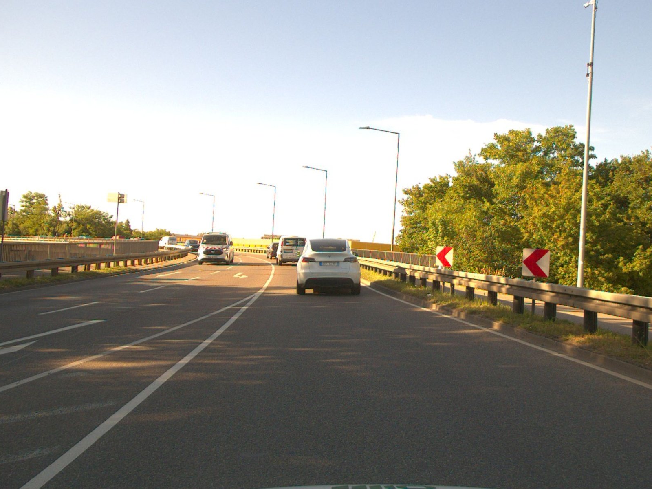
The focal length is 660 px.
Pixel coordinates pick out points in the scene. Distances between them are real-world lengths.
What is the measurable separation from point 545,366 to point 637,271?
20.8m

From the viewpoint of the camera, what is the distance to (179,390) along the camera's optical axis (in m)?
7.00

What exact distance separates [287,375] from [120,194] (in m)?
25.8

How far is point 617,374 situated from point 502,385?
1718 mm

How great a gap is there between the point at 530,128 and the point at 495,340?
3297cm

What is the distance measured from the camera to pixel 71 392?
22.7ft

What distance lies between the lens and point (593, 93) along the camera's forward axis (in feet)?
57.6

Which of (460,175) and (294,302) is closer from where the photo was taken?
(294,302)

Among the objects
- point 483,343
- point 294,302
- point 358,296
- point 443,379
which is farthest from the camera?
point 358,296

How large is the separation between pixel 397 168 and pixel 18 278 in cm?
2531

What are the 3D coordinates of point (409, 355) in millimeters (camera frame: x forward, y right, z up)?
(9105, 1161, -1473)

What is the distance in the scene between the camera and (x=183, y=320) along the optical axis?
13.2 metres

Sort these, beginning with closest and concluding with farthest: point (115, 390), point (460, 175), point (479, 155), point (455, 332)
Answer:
point (115, 390) → point (455, 332) → point (460, 175) → point (479, 155)

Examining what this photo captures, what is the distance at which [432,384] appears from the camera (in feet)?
23.9

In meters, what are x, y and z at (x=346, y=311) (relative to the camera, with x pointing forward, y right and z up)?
(15.02, 0.47, -1.45)

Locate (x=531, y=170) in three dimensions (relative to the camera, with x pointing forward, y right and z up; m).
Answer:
(37.41, 11.83, 4.02)

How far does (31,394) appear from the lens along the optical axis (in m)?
6.83

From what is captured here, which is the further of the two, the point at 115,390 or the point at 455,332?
the point at 455,332

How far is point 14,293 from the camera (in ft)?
65.4

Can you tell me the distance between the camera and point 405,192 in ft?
143

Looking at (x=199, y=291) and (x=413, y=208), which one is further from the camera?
(x=413, y=208)

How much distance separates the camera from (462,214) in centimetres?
2899

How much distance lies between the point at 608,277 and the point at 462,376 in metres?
21.1
